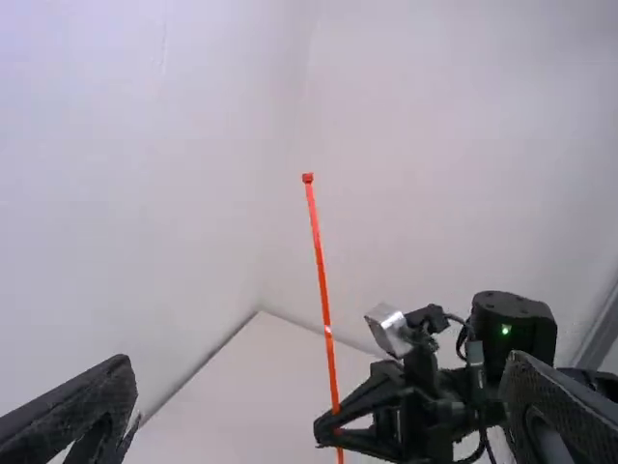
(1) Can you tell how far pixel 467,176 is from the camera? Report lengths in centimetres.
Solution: 83.9 cm
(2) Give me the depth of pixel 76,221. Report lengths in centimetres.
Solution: 42.8 cm
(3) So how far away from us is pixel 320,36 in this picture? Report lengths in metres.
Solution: 0.859 m
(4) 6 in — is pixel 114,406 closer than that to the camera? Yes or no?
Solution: yes
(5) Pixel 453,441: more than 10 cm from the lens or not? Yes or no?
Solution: yes
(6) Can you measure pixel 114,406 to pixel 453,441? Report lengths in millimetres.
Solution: 302 mm
